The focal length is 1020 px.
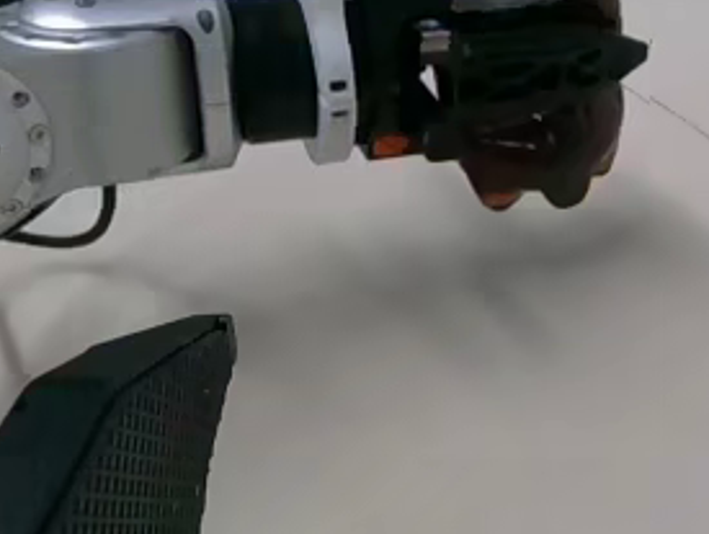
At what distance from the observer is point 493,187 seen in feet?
1.199

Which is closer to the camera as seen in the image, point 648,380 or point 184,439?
point 184,439

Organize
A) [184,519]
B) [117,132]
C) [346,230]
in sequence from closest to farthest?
[184,519]
[117,132]
[346,230]

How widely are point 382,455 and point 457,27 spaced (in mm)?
139

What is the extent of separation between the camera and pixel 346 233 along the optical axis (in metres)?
0.435

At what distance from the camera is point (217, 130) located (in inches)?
12.46

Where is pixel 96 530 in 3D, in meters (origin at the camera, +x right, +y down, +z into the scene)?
(-0.017, 0.018, 0.071)

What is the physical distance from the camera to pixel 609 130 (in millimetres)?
354

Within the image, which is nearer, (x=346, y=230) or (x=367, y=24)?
(x=367, y=24)

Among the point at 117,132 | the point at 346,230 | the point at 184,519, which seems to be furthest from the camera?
the point at 346,230

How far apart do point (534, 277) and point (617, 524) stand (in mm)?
124

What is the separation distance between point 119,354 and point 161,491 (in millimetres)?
12

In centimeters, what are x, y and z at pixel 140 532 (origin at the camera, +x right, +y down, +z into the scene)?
(-1.6, 2.0, 7.9)

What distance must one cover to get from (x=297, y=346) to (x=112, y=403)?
30.3 cm

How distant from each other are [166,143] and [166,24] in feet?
0.120

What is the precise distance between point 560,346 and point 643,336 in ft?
0.098

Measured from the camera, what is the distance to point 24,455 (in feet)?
0.237

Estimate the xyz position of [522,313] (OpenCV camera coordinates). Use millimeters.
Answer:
(63, 18, 375)

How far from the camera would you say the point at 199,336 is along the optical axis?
0.097 meters

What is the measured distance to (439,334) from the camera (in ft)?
1.222

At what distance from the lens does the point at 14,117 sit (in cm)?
28.8

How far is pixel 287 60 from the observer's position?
0.311 metres

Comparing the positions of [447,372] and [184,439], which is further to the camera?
[447,372]
